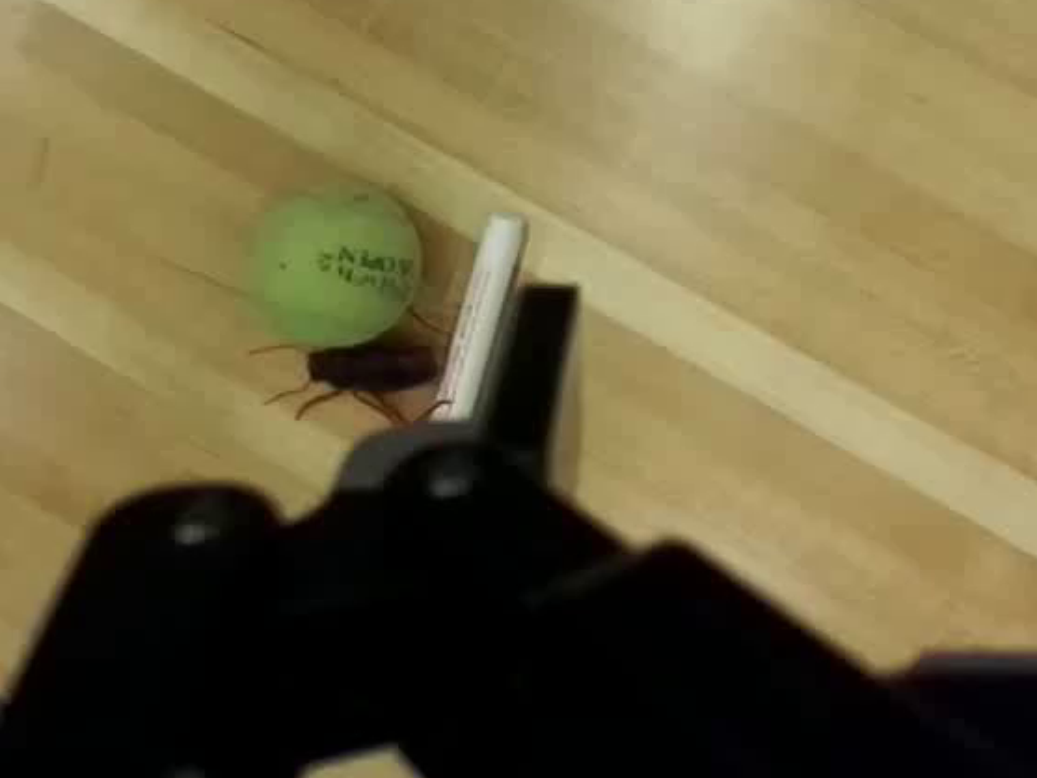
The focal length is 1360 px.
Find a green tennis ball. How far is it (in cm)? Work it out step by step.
Position in the image: (334, 259)
Edge pixels: (250, 281), (419, 257)
Size in pixels = √((419 − 250)² + (281 − 257)²) = 171 px
Real size ≈ 6.1 cm
Depth = focal length × real size ÷ size in pixels = 1360 × 6.1 ÷ 171 = 48.5 cm
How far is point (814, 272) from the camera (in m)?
0.53
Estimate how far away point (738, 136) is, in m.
0.53
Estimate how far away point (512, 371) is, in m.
0.13
